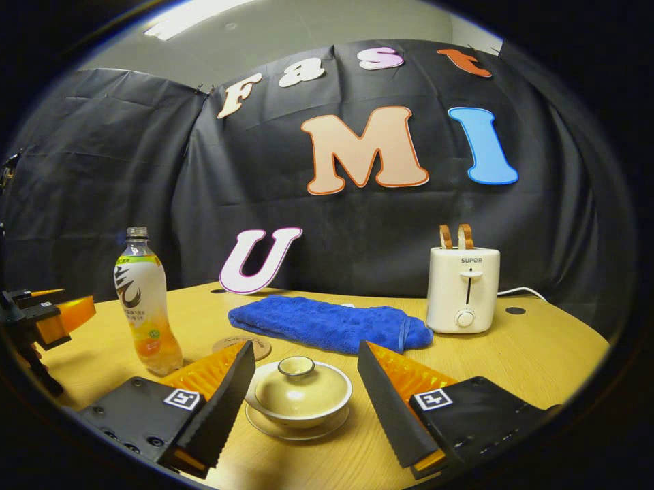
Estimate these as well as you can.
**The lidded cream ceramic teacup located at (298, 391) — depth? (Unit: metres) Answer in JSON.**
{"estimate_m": 0.126}

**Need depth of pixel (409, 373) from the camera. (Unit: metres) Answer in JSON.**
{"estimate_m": 0.092}

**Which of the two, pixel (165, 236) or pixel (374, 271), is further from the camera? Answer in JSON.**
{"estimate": "pixel (165, 236)"}

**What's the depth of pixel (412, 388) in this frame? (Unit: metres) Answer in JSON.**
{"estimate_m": 0.077}

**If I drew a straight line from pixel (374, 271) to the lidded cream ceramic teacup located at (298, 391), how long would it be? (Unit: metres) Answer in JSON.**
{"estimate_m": 0.572}

